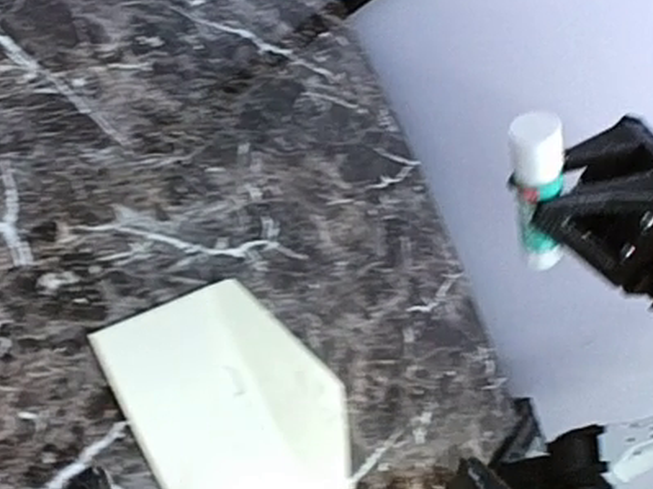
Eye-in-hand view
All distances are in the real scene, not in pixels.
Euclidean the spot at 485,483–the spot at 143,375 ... 29 centimetres
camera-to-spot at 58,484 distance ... 26 centimetres
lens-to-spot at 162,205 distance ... 40 centimetres
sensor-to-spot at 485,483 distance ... 9 centimetres
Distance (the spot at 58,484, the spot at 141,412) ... 7 centimetres
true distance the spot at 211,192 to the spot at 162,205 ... 6 centimetres
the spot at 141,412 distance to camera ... 32 centimetres
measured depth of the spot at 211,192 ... 45 centimetres
